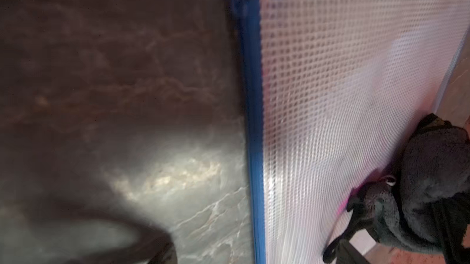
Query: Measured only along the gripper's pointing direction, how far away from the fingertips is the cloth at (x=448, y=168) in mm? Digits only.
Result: 83
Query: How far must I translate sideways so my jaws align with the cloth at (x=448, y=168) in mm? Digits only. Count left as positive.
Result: -170
